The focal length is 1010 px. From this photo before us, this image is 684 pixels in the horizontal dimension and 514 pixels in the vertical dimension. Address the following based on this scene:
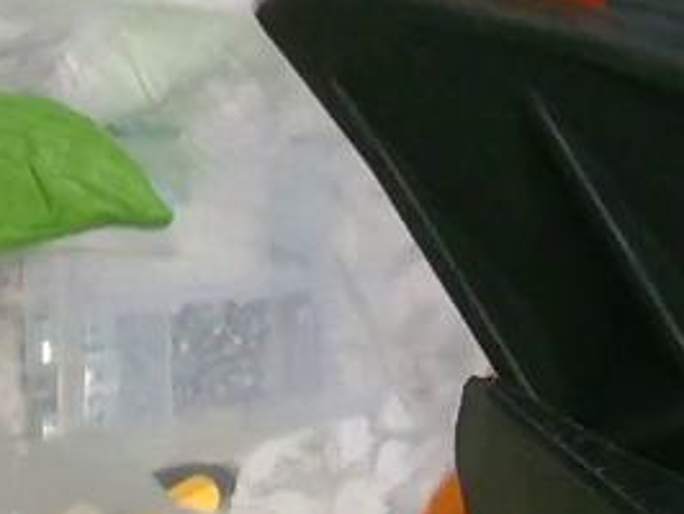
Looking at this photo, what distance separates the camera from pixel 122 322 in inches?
16.99

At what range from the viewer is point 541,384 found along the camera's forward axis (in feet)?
0.496

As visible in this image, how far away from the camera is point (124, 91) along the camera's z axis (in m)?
0.435

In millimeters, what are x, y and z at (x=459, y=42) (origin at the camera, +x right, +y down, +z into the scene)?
(15, -28, 133)

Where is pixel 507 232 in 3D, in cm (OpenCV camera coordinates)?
(2.3, -0.3, 14.7)

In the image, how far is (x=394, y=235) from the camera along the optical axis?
58.6cm

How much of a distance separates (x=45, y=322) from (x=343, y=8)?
11.80 inches

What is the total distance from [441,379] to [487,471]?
0.515 metres

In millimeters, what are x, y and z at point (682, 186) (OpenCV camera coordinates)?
(43, -9, 137)

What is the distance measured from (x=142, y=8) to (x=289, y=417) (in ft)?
0.725

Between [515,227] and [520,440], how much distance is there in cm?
3.6

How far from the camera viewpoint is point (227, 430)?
0.491 metres

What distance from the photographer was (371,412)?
59.1 cm

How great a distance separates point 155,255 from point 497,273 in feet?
1.022

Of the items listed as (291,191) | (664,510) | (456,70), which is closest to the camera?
(664,510)

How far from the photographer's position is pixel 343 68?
0.139m

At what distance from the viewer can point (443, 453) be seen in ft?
2.141

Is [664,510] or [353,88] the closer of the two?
[664,510]

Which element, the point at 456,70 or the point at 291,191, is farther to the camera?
the point at 291,191

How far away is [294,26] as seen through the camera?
137 millimetres

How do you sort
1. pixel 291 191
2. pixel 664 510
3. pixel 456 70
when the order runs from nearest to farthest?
pixel 664 510
pixel 456 70
pixel 291 191

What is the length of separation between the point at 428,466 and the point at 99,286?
29.5cm
